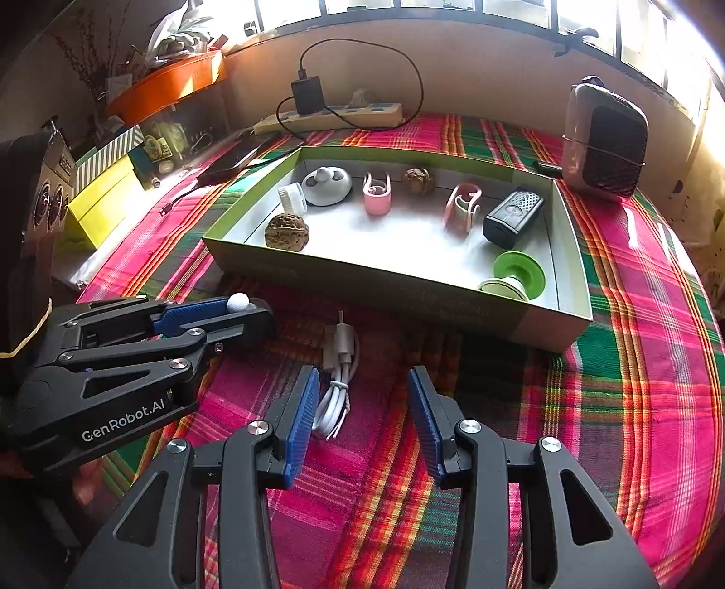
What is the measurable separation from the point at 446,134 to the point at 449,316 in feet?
1.066

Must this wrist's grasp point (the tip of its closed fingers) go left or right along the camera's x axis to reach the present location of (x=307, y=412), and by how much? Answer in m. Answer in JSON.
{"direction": "left", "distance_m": 0.020}

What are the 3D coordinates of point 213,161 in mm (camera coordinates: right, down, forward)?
(-249, -241, 379)

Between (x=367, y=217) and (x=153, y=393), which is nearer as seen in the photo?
(x=153, y=393)

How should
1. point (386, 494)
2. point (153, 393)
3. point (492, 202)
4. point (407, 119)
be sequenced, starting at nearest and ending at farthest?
point (153, 393), point (386, 494), point (492, 202), point (407, 119)

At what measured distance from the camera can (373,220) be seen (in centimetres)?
20.9

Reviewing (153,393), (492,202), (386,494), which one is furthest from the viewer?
(492,202)

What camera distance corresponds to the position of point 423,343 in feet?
0.473

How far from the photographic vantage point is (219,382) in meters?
0.142

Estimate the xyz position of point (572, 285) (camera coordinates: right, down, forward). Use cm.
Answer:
(12.5, -1.1, 13.0)

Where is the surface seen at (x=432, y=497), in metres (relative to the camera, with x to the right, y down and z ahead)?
(0.031, 0.085, 0.098)

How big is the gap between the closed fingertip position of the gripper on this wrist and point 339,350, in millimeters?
18

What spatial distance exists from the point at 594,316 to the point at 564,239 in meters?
0.056

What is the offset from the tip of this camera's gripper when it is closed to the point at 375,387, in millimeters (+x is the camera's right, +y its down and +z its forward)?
(6, 5, 4)

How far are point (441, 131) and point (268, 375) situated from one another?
39.0 cm

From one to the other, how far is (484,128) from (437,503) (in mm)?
477

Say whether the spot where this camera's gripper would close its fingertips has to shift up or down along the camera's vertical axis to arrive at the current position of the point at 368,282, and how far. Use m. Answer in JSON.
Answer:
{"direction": "up", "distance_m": 0.047}

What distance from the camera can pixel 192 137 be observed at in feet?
1.355

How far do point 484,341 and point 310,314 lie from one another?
3.95 inches

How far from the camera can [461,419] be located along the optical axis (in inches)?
3.24

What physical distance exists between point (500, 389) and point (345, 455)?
0.268ft

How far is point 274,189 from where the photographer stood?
0.226 m

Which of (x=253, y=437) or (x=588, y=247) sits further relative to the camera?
(x=588, y=247)

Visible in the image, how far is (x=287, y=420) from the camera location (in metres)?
0.082

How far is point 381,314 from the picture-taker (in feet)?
0.516

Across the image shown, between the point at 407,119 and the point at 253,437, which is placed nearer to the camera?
the point at 253,437

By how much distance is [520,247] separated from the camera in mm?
177
